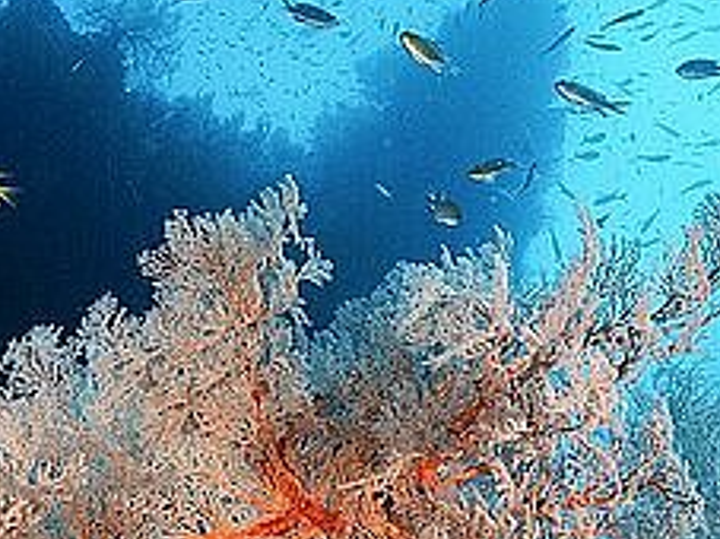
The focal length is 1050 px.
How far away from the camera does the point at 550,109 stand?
2812 centimetres

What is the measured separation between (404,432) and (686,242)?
4.80 ft

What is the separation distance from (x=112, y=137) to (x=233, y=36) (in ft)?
63.4

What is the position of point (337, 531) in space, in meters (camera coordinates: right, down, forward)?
(-0.10, 1.15, 4.52)

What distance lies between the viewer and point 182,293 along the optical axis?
4075 millimetres

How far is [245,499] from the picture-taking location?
4.20 meters

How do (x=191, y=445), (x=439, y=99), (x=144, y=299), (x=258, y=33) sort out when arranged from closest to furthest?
(x=191, y=445), (x=144, y=299), (x=439, y=99), (x=258, y=33)

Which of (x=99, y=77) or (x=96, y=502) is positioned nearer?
(x=96, y=502)

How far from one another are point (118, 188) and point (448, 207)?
1128 cm

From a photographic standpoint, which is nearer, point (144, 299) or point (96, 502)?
point (96, 502)

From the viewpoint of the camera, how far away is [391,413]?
451 cm

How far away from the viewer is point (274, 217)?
4.18 m

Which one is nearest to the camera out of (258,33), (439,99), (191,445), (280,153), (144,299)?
(191,445)

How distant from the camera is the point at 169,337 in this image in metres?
4.07

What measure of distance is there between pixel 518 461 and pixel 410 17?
92.9 feet

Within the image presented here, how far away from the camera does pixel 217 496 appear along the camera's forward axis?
4.12 m

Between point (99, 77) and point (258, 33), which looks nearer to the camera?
point (99, 77)

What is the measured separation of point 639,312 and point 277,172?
60.0 feet

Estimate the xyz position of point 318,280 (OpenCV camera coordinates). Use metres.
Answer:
(-0.18, 0.05, 4.46)

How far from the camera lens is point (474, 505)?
14.8ft

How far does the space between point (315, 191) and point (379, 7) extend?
12271 mm

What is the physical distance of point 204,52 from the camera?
37915mm

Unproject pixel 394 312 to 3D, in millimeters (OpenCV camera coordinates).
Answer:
(147, 197, 4730)
